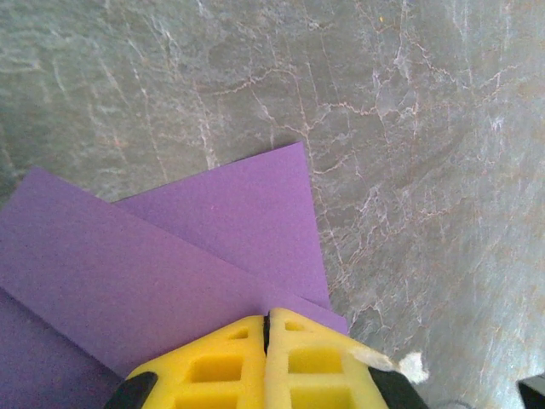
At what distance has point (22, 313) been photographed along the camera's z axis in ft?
0.19

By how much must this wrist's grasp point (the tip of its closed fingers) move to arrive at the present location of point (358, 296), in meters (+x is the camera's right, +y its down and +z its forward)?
(0.034, 0.001, 0.036)

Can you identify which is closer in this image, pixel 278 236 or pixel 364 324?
pixel 278 236

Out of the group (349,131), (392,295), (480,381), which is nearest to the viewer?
(349,131)

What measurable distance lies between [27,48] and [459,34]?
0.19 m

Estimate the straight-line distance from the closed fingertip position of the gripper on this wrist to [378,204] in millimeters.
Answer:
67

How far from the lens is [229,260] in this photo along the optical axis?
8.3 centimetres

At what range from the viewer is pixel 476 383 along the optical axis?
10.03 inches

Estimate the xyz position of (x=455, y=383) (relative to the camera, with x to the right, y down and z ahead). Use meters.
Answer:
(0.124, 0.118, 0.220)

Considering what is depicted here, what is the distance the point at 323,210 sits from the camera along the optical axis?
11.0cm

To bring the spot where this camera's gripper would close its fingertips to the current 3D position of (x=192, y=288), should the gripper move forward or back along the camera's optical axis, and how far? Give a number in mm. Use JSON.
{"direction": "back", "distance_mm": 18}

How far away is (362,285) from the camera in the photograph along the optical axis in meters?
0.13

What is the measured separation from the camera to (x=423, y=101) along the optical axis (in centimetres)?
15.1

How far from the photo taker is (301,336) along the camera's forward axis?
0.247 ft

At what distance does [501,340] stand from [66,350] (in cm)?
35.2

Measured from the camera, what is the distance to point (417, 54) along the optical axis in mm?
144

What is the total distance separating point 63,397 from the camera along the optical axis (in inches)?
2.46

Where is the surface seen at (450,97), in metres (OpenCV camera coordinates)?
(0.094, -0.056, 0.172)

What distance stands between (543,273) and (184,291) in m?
0.51

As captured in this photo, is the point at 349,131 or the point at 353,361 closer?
the point at 353,361

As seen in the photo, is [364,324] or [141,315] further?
[364,324]

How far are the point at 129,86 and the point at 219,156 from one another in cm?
2.5

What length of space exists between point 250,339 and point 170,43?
0.219 feet

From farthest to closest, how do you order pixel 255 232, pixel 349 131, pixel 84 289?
pixel 349 131 → pixel 255 232 → pixel 84 289

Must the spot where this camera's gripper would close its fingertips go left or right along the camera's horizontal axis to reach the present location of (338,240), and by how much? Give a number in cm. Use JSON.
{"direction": "right", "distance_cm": 2.3}

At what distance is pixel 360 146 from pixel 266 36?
53 millimetres

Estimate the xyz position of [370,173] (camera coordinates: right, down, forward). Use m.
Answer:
(0.038, -0.012, 0.127)
